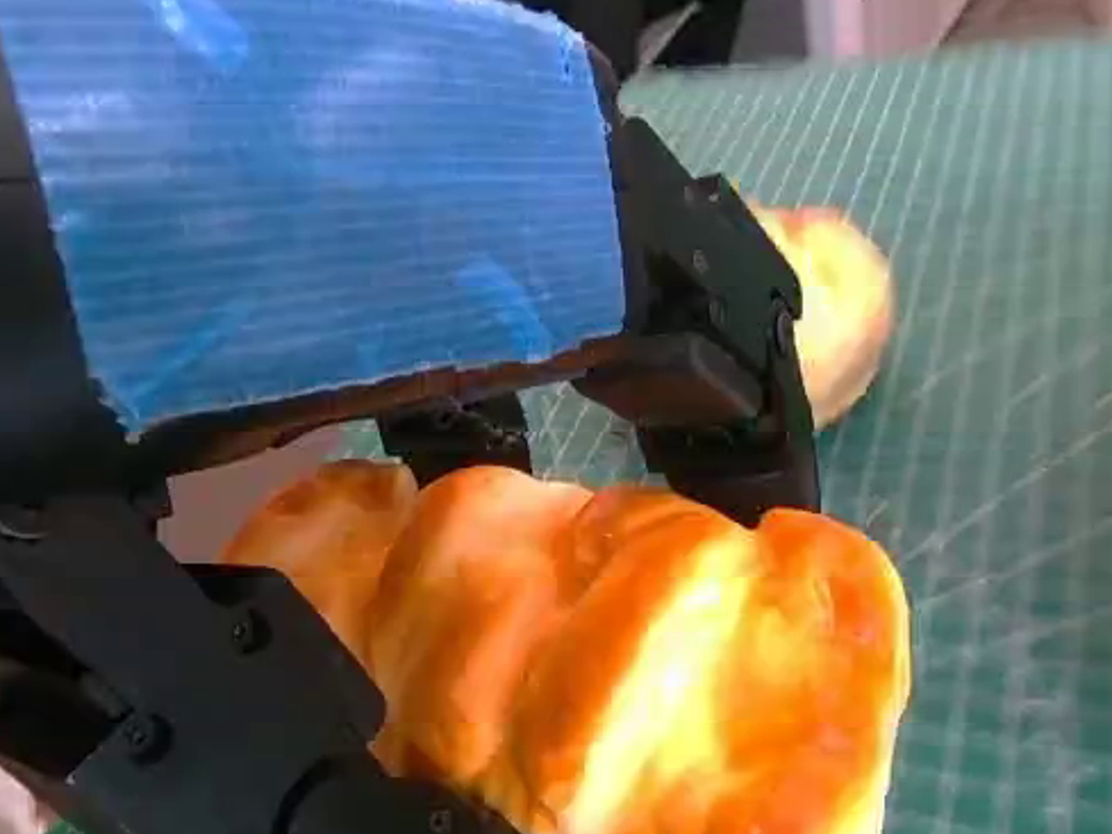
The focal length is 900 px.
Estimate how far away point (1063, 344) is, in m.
0.23
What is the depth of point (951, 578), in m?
0.19
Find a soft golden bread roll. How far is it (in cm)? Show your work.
Pixel: (842, 332)
Opposite edges: (811, 209), (865, 392)
Apparent size = √((865 − 811)² + (392 − 209)²) = 191 px
Actual size ≈ 4.8 cm
Depth = focal length × actual size / apparent size = 900 × 4.8 / 191 = 22.6 cm
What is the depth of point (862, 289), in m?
0.22
